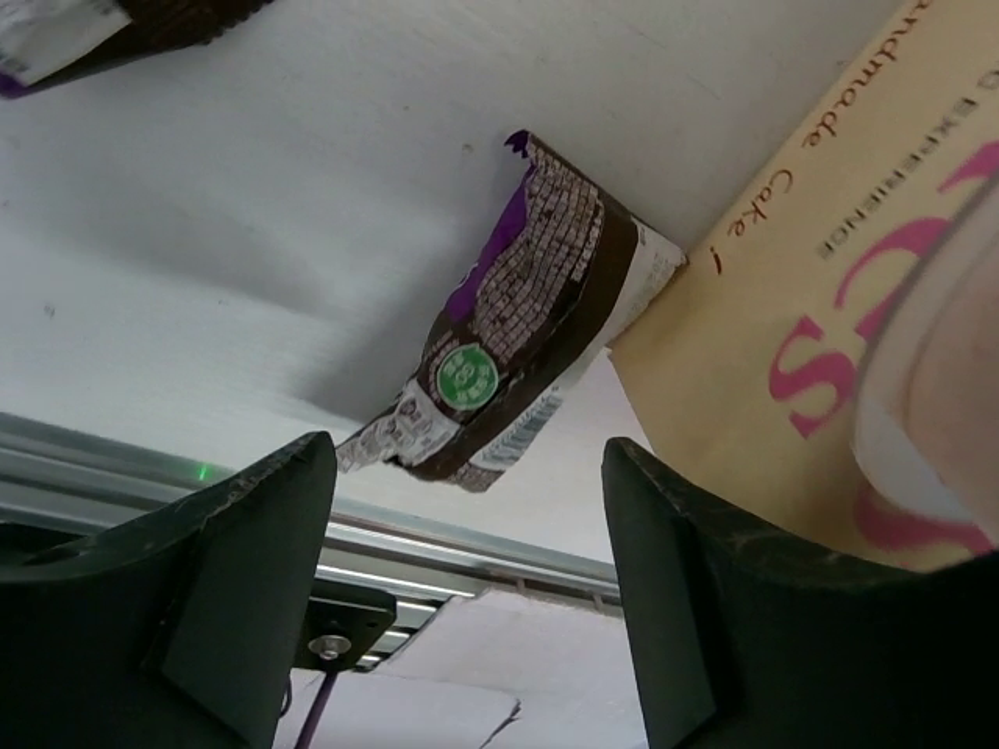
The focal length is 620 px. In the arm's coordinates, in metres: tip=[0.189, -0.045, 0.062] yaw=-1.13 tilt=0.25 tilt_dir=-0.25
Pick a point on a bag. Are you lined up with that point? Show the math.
Bag: at (523, 320)
Going straight down, the gripper lands at: (460, 420)
Error right in the image ≈ 0.017 m
Error up in the image ≈ 0.024 m
Image right, in the arm's axes = (cos(yaw), sin(yaw)) = (cos(-1.13), sin(-1.13)) = (0.427, -0.904)
Image up, in the arm's axes = (-sin(yaw), cos(yaw)) = (0.904, 0.427)
Move = error right × image right + error up × image up = 0.017 × (0.427, -0.904) + 0.024 × (0.904, 0.427) = (0.029, -0.005) m
Goal = tip + move = (0.189, -0.045) + (0.029, -0.005) = (0.218, -0.050) m
Distance to move = √(0.029² + (-0.005)²) = 0.029 m
Lined up (within 0.02 m)? 0.029 ≥ 0.02, so no
